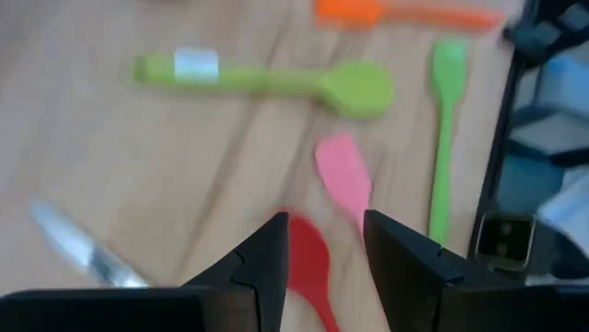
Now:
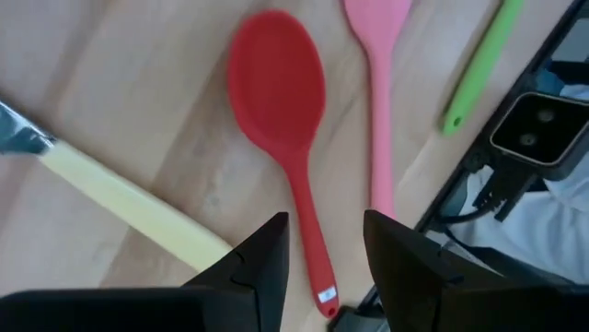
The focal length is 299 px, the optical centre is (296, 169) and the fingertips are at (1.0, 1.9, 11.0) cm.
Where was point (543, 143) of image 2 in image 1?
[512, 249]
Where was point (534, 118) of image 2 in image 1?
[499, 232]
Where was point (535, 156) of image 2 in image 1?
[510, 257]
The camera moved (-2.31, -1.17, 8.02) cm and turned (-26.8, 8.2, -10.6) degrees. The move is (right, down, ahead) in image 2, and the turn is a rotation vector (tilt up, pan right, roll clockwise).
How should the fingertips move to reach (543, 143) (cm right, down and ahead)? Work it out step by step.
In image 1: (512, 249)
Lens distortion: small
Without the rotation = (512, 249) rotated by (26.8, -8.2, 10.6) degrees = (442, 137)
Parallax in x = 442 − 543 = -101 px
Pixels from centre = 442 − 296 = 146 px
Depth = (focal length × move right − pixels from centre × move ahead) / parallax = (299 × (-2.31) − 146 × 8.02) / (-101) = (-690.69 − 1170.92) / (-101) = -1861.61 / (-101) = 18.4 cm
Right of the camera ≈ 15.4 cm
Down from the camera ≈ -1.6 cm
From the fingertips = (right, down, depth) − fingertips = (15.4, -1.6, 18.4) − (1.0, 1.9, 11.0) = (14.4, -3.5, 7.4) cm
Would the fingertips close on that exact spot? no
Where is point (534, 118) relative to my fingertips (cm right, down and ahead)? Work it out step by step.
In image 1: (499, 232)
Lens distortion: small
Without the rotation = (499, 232) rotated by (26.8, -8.2, 10.6) degrees = (438, 121)
Parallax in x = 438 − 534 = -96 px
Pixels from centre = 438 − 296 = 142 px
Depth = (focal length × move right − pixels from centre × move ahead) / parallax = (299 × (-2.31) − 142 × 8.02) / (-96) = (-690.69 − 1138.84) / (-96) = -1829.53 / (-96) = 19.1 cm
Right of the camera ≈ 15.4 cm
Down from the camera ≈ -3.3 cm
From the fingertips = (right, down, depth) − fingertips = (15.4, -3.3, 19.1) − (1.0, 1.9, 11.0) = (14.4, -5.2, 8.1) cm
Would the fingertips close on that exact spot? no
